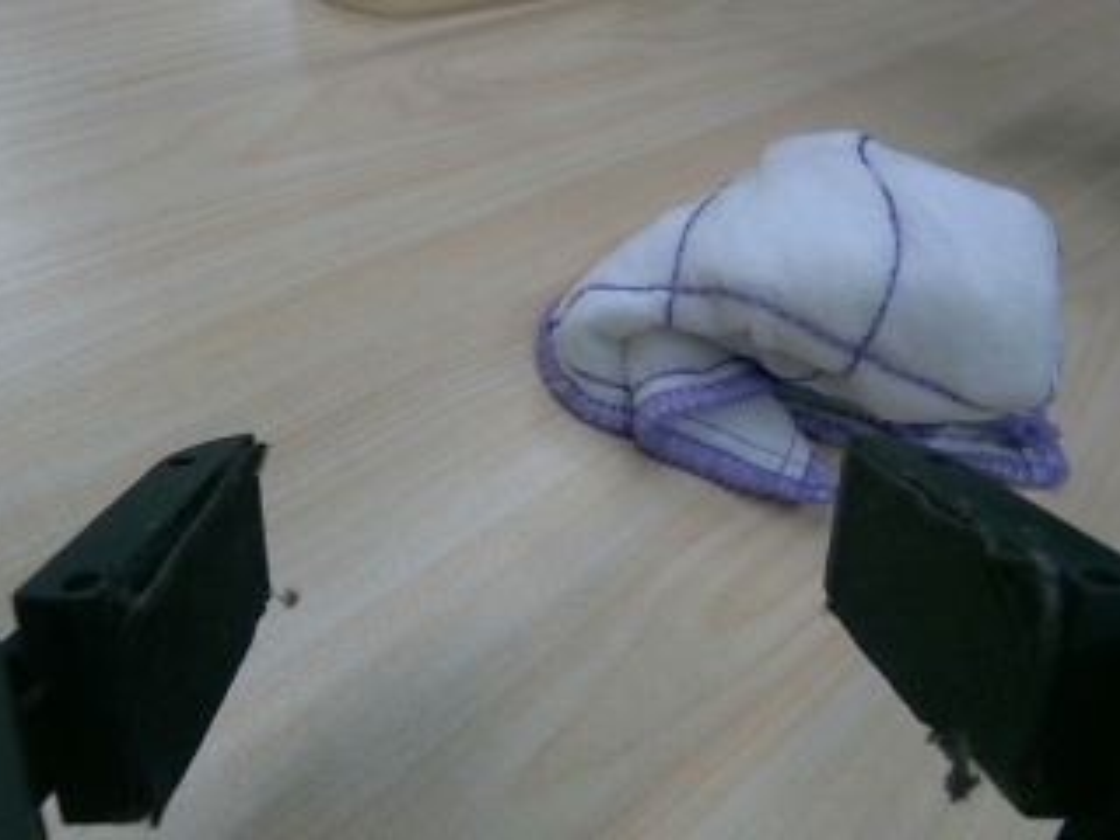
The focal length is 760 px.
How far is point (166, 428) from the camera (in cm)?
16.0
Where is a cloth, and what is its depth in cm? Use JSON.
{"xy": [820, 306], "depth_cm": 15.3}
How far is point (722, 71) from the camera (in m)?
0.30
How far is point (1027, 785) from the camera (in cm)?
6.4
